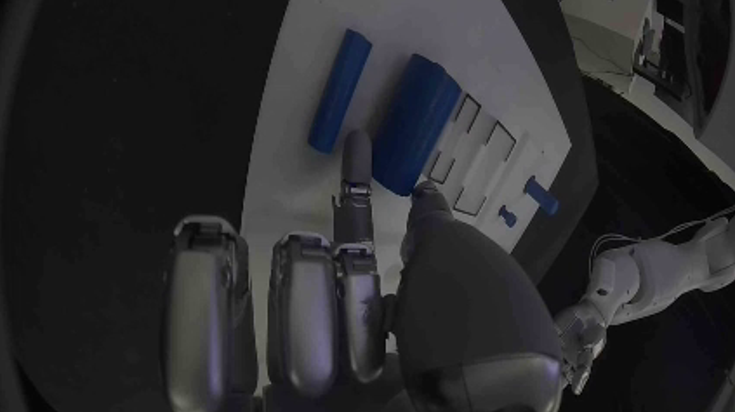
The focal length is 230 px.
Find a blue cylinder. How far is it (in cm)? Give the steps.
Location: (426, 98)
Edge pixels: (388, 114), (436, 138)
Size in pixels = sqrt((436 - 388)^2 + (138 - 114)^2) = 54 px
True size ≈ 2.9 cm
Depth = focal length * true size / size in pixels = 230 * 2.9 / 54 = 12.4 cm
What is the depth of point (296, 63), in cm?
10.4
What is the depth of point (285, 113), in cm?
11.4
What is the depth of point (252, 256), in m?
0.144
